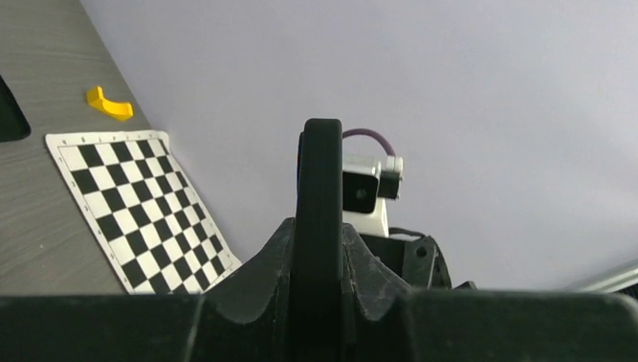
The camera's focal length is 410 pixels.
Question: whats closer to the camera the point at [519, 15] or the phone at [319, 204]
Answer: the phone at [319, 204]

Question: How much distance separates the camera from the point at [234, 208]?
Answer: 89.3 cm

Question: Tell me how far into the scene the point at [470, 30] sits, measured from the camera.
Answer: 76.4 cm

